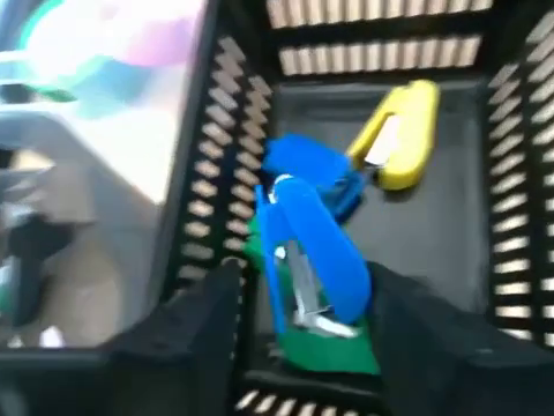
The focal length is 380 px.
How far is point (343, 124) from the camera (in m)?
0.159
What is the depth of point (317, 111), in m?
0.163
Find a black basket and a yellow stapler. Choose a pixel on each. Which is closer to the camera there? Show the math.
Black basket: pixel (544, 231), depth ~ 10.1 cm
Yellow stapler: pixel (398, 132), depth ~ 13.5 cm
Compare the depths: 10.1 < 13.5
Closer: black basket
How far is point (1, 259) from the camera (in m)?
0.163
